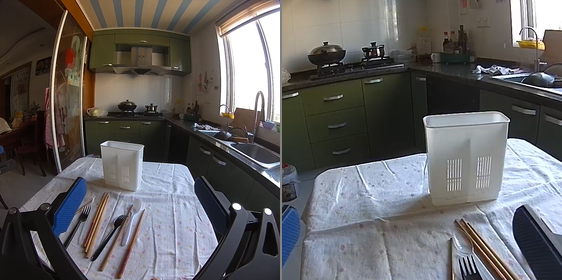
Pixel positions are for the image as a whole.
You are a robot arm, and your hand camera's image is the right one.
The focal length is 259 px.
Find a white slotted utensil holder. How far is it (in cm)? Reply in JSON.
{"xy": [466, 157], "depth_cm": 42.6}
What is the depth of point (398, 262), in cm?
34.3
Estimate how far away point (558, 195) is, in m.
0.443
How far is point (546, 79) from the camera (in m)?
1.078
